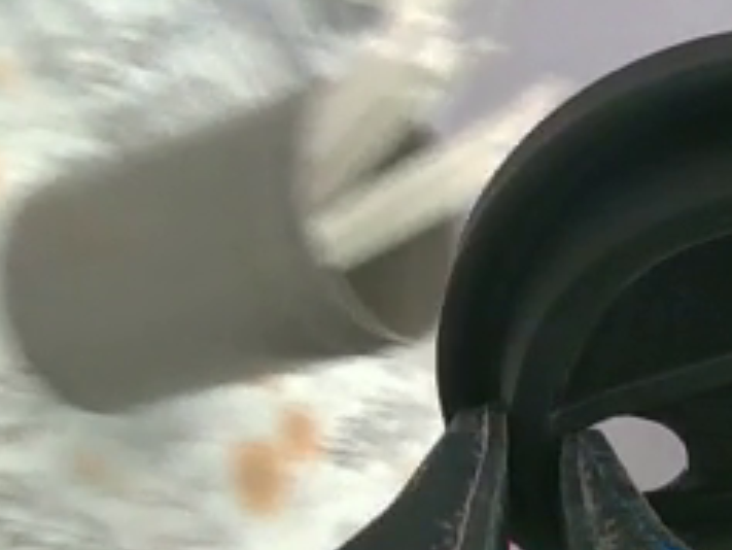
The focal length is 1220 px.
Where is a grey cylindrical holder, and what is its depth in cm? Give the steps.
Pixel: (159, 270)
Edges: (186, 133), (265, 371)
Span in the image = √((265 - 186)² + (371 - 133)²) = 251 px
True span ≈ 9.2 cm
Distance from the camera = focal length · true span / span in the image = 1220 · 9.2 / 251 = 44.7 cm
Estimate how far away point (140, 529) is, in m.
0.517
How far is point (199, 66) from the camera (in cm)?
60.8
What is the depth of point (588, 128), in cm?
13.8
